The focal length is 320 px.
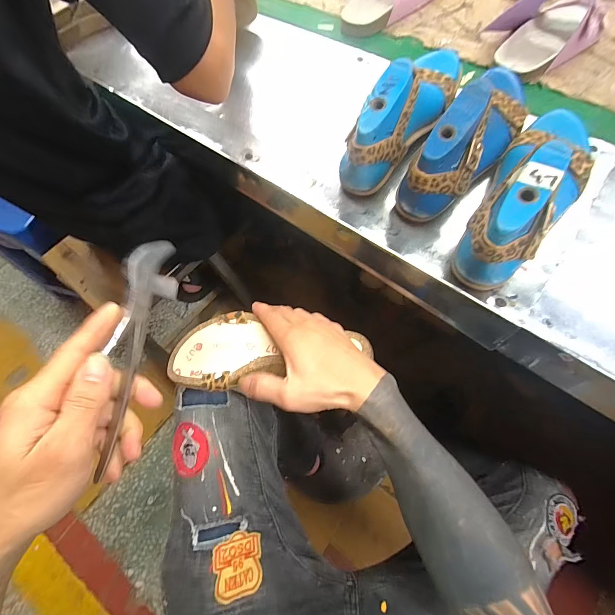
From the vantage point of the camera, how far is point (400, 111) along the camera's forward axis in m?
0.336

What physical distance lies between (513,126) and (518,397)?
0.730 meters

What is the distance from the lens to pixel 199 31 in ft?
0.917

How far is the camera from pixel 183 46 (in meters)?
0.283

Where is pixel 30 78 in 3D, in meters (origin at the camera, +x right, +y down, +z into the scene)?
(-0.287, -0.237, 0.330)

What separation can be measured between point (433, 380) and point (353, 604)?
0.763 meters

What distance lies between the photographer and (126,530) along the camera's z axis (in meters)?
0.914

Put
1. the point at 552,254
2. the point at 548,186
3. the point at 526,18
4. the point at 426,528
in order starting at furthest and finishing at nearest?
the point at 526,18 > the point at 552,254 > the point at 426,528 > the point at 548,186

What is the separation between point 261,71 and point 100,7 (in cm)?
41.4

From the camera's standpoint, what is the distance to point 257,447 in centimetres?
39.4

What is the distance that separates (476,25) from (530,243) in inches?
19.34

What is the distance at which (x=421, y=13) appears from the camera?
0.560 meters

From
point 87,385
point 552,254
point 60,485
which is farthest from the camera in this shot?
point 552,254

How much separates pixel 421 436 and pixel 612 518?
93.6 centimetres

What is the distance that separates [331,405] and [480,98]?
0.320 m

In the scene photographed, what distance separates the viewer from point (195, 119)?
47.3cm

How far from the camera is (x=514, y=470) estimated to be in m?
0.534

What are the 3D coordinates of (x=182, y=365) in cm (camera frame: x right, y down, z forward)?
(-14.1, 6.5, 36.0)

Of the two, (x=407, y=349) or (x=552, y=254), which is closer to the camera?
(x=552, y=254)

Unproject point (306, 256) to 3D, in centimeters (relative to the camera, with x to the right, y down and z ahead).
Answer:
(-0.3, -19.4, 120.5)

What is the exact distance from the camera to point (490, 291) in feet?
1.067

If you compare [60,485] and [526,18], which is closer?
[60,485]

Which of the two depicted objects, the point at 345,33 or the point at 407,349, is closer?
the point at 345,33
